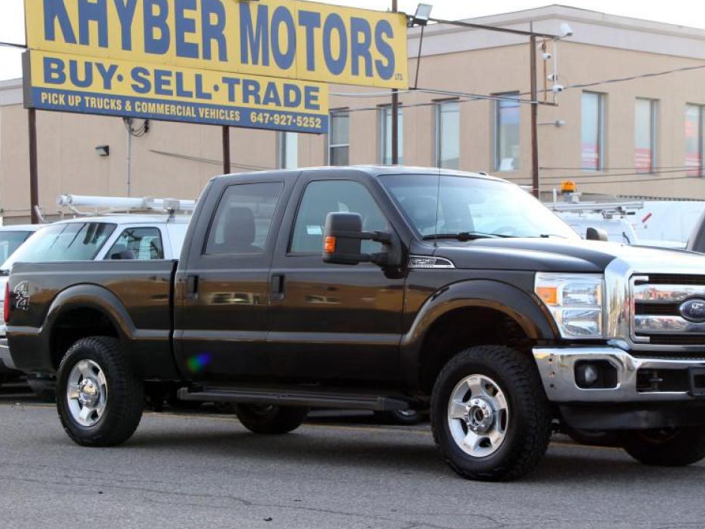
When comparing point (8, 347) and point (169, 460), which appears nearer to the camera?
point (169, 460)

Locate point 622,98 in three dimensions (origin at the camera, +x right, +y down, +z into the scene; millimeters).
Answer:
(6647, -4093, 36045)

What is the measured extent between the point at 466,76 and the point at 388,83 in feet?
25.4

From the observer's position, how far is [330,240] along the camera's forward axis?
31.7 ft

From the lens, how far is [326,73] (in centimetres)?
2832

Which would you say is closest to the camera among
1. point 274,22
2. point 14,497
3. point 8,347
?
point 14,497

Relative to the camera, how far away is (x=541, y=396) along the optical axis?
900 cm

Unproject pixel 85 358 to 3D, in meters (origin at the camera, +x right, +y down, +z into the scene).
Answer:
(-2.12, 0.75, 11.72)

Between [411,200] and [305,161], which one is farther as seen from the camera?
[305,161]

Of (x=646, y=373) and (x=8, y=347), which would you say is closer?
(x=646, y=373)

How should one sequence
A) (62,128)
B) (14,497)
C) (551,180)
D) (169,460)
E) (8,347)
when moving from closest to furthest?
(14,497)
(169,460)
(8,347)
(551,180)
(62,128)

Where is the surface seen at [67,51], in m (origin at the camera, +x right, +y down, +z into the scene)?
(-4.90, -3.66, 25.43)

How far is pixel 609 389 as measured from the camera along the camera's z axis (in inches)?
345

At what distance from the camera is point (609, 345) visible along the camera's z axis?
8.86 metres

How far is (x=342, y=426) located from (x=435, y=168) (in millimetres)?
3936

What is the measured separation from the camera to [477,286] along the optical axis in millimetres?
9218

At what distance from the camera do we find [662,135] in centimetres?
3689

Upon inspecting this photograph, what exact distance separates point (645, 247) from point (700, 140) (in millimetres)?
29449

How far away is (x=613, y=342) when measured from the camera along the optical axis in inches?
349

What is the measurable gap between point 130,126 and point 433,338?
32738mm

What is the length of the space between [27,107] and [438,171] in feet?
51.9

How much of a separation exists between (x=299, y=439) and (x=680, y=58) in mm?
27175

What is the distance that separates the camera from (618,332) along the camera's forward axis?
886cm
